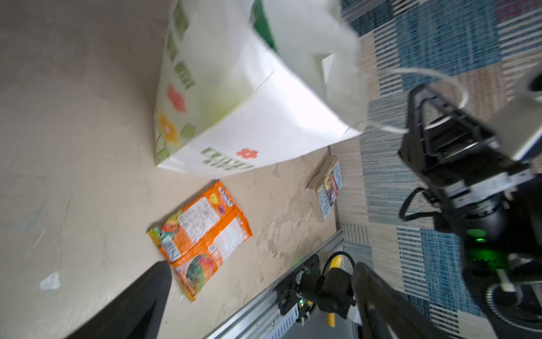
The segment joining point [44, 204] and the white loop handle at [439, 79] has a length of 34 in.
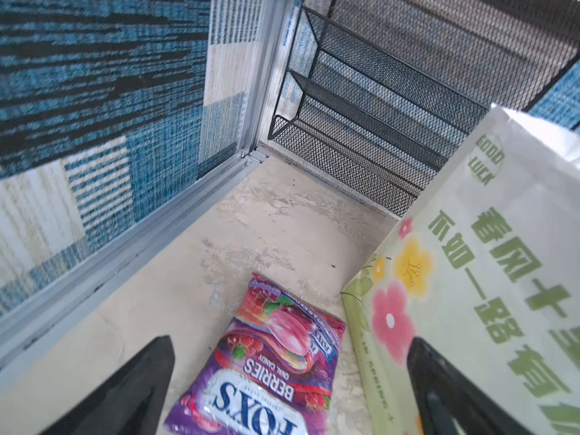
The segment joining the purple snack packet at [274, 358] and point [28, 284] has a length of 11 in.
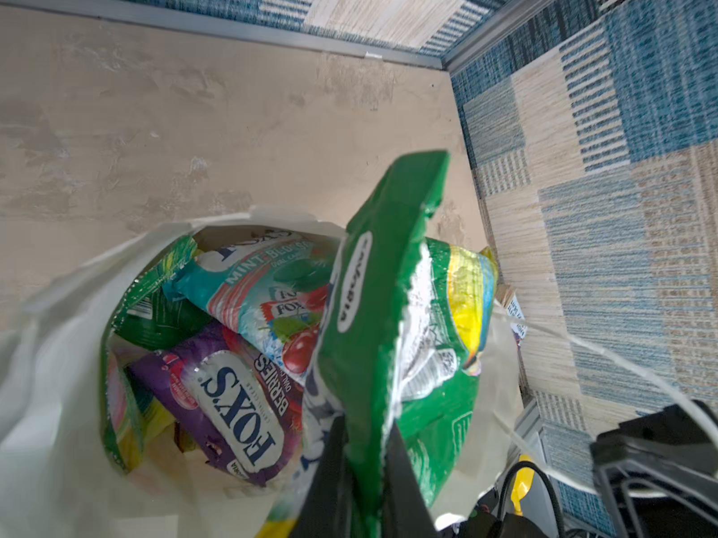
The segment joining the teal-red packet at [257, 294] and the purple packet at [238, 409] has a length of 3 in.
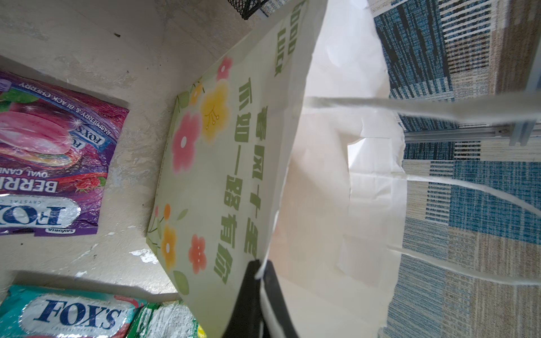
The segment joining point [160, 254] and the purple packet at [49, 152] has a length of 6 in.
